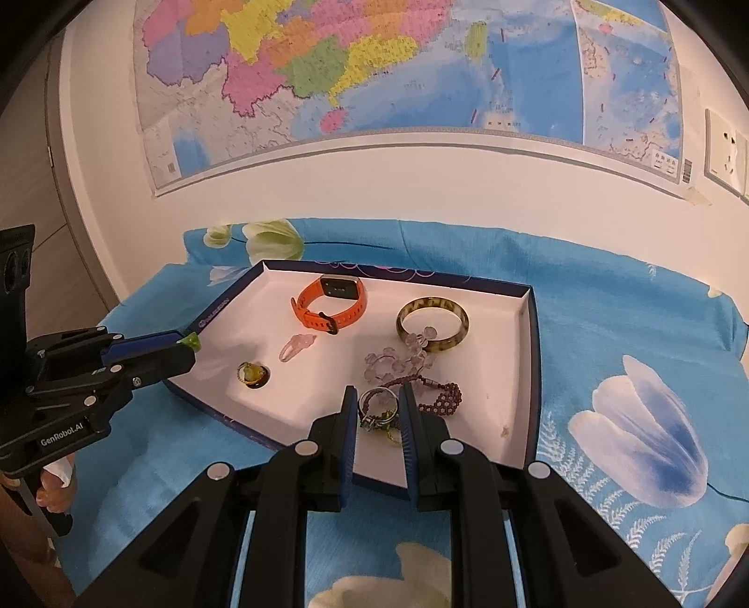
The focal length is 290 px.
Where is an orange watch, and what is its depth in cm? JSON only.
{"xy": [347, 288], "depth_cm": 27.8}
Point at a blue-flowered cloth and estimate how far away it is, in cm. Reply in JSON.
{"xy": [602, 300], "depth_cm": 24.3}
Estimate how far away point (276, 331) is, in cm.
26.4
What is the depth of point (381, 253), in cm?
33.7
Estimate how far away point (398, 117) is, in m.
0.251
